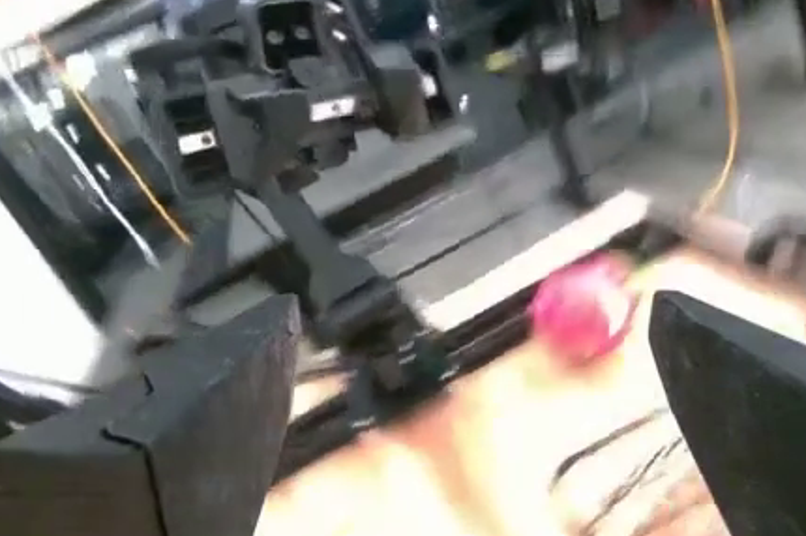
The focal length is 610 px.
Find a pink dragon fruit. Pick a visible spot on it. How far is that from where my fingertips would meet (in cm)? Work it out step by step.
Where the fingertips would meet: at (484, 313), depth ≈ 10.9 cm
Pink dragon fruit: at (583, 310), depth ≈ 55.9 cm
Ahead = object depth − fingertip depth = 55.9 − 10.9 = 45.0 cm
Right of the fingertips ≈ 13.5 cm
Down from the fingertips ≈ 7.4 cm
Straight-line distance = √(ahead² + right² + down²) = √(45.0² + 13.5² + 7.4²) = 47.6 cm
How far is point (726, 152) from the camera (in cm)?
279.3
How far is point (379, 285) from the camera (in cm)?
63.5
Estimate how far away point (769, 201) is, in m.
2.306
